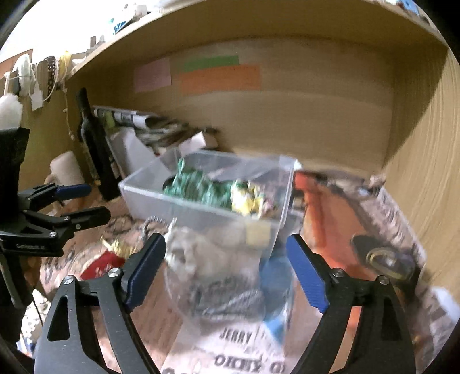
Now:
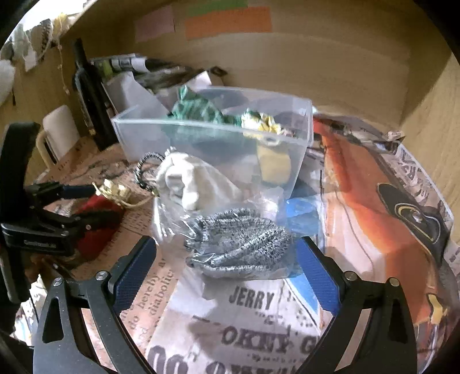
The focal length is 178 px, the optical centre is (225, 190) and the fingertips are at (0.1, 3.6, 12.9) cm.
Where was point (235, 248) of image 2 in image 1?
[223, 304]
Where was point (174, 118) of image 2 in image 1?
[174, 190]
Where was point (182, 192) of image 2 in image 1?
[183, 261]
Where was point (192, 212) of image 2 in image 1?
[192, 280]
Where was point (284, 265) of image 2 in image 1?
[259, 314]
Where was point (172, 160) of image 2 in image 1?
[175, 235]
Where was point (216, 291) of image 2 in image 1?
[210, 331]
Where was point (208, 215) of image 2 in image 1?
[203, 283]
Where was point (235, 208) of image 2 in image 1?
[223, 277]
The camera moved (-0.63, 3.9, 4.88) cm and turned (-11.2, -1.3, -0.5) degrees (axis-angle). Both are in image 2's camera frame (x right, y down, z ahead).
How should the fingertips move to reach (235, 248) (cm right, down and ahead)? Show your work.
Same point in image 1: (223, 304)
Lens distortion: too large to triangulate
Depth ≈ 10.5 cm
Right of the camera ≈ 0.6 cm
Down from the camera ≈ 3.6 cm
Offset = (right, down, depth) - fingertips = (0.6, 3.6, 10.5) - (0.1, 3.6, 12.9) = (0.5, 0.0, -2.4) cm
Between the fingers? yes
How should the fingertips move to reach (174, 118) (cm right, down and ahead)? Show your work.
Same point in image 1: (174, 190)
Lens distortion: too large to triangulate
Depth ≈ 20.0 cm
Right of the camera ≈ -6.2 cm
Down from the camera ≈ -9.0 cm
Offset = (right, down, depth) - fingertips = (-6.2, -9.0, 20.0) - (0.1, 3.6, 12.9) = (-6.3, -12.6, 7.1) cm
Between the fingers? no
